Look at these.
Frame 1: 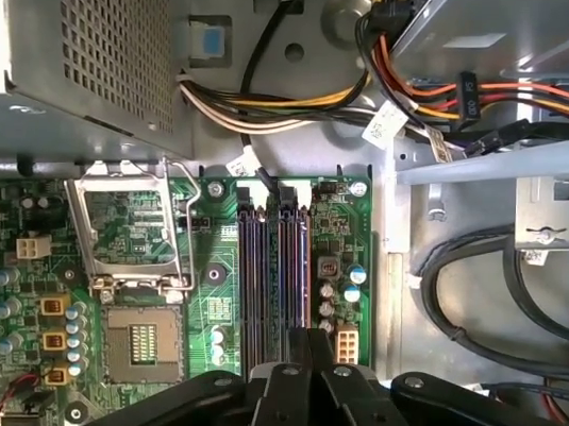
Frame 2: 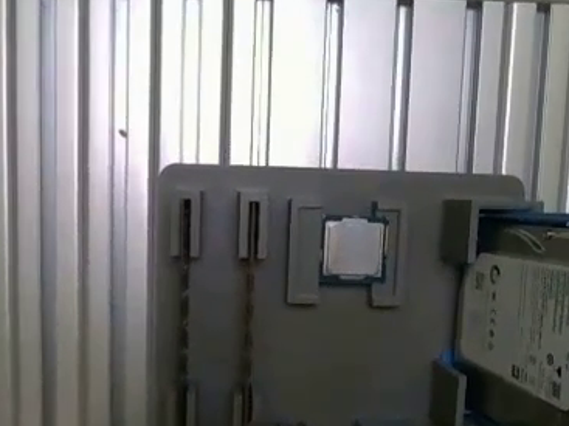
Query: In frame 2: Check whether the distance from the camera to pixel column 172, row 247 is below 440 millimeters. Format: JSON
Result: {"value": true}
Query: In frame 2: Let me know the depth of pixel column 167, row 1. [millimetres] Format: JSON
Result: {"value_mm": 344}
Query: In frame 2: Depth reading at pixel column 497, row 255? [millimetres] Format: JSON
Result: {"value_mm": 314}
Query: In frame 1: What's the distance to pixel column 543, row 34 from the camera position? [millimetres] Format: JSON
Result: {"value_mm": 149}
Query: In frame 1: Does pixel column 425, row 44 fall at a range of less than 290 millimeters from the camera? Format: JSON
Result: {"value": true}
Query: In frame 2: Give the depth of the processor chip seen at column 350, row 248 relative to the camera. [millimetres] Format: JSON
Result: {"value_mm": 338}
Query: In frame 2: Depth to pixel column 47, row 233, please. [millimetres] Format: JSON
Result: {"value_mm": 338}
